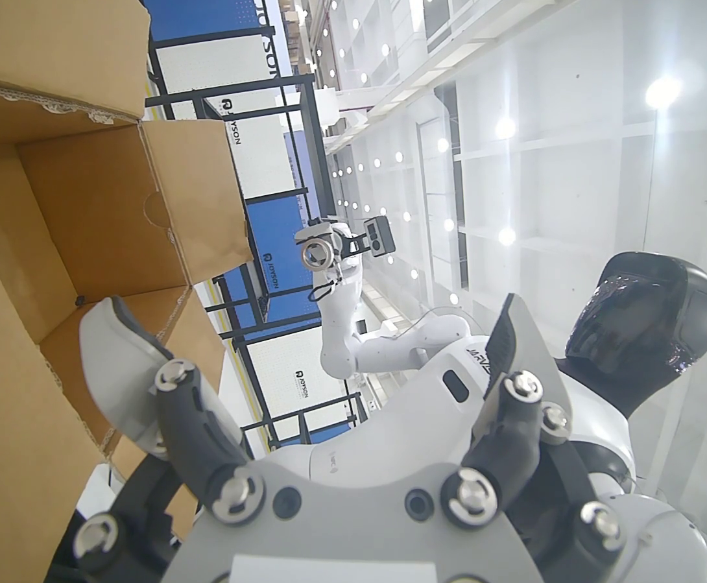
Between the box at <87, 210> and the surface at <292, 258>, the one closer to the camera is the box at <87, 210>.
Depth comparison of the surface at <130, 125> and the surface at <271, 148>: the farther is the surface at <271, 148>.
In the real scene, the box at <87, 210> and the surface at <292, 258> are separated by 290 cm, point to point.
